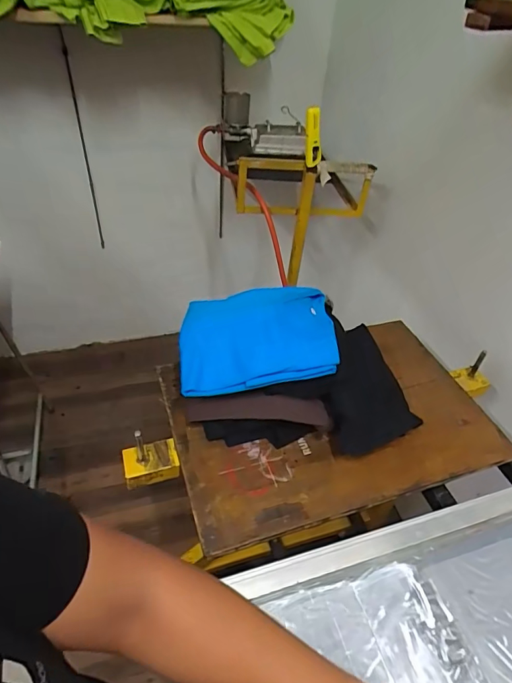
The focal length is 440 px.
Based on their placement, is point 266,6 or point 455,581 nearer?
point 455,581

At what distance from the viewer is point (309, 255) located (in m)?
1.602

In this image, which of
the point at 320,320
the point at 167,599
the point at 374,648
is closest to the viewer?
the point at 167,599

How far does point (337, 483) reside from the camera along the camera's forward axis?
2.452 ft

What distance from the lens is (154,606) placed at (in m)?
0.346

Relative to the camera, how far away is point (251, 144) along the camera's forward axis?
5.353ft

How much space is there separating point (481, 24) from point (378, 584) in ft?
2.969

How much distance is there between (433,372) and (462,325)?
1.947 feet

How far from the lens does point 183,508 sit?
1.600 m

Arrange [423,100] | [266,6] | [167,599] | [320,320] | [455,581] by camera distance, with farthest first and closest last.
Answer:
[266,6]
[423,100]
[320,320]
[455,581]
[167,599]

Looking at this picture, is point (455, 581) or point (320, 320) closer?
point (455, 581)

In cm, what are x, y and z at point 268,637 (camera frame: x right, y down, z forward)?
(1.1, 25.5, 37.9)

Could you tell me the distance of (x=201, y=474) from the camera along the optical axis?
29.29 inches

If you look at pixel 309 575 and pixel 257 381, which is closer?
pixel 309 575

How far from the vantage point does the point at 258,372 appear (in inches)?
28.98

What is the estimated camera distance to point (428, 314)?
155.1cm

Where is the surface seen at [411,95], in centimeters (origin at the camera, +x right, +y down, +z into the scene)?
(41.9, -66.3, 118.4)

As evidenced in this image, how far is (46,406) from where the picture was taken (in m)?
1.822

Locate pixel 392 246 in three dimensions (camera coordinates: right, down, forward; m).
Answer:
(0.476, -0.333, 1.534)

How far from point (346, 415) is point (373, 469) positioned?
0.117 meters

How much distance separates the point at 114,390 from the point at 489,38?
5.895 ft

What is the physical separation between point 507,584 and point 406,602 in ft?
0.537

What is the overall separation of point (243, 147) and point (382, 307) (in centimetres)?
81.2
